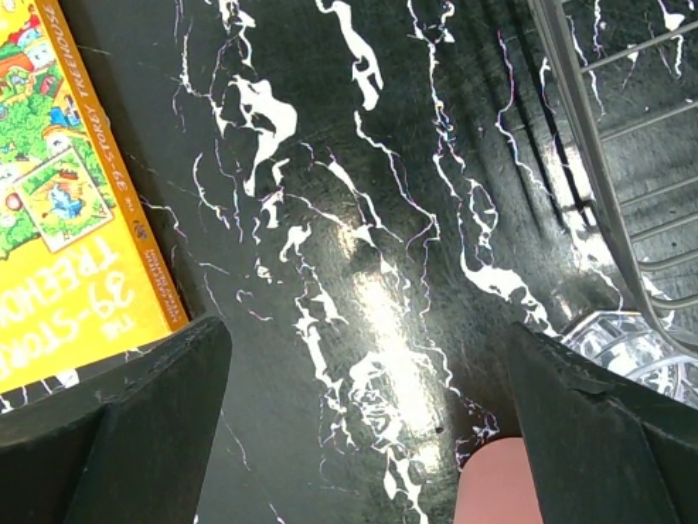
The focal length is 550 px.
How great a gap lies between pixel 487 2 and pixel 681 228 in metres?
0.140

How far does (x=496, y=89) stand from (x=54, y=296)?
0.242 metres

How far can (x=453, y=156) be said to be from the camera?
26.4 cm

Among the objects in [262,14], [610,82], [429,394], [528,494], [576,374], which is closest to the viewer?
[576,374]

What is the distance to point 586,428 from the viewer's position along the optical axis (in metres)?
0.095

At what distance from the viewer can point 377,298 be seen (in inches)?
11.16

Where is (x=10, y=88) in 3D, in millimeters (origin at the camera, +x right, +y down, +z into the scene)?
(-162, -83, 270)

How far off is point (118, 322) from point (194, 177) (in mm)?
82

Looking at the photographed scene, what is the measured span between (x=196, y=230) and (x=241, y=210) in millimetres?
27

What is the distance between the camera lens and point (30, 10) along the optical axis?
0.262 meters

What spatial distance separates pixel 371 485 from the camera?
0.303 m

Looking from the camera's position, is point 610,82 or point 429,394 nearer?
point 610,82

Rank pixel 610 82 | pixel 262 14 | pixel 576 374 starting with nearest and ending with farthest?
1. pixel 576 374
2. pixel 610 82
3. pixel 262 14

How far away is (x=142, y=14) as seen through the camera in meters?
0.277

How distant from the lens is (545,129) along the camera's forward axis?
25.5 cm

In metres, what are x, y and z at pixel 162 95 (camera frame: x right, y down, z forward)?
(-0.094, -0.084, 0.283)

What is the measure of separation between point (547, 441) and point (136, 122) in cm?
25.4

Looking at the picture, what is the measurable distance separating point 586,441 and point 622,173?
0.640 feet

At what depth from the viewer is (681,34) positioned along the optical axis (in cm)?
23.8

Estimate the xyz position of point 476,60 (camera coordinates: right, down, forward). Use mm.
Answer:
(60, -95, 255)

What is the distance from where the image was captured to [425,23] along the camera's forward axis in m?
0.256

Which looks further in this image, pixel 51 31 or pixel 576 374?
pixel 51 31

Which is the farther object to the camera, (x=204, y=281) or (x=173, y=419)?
(x=204, y=281)
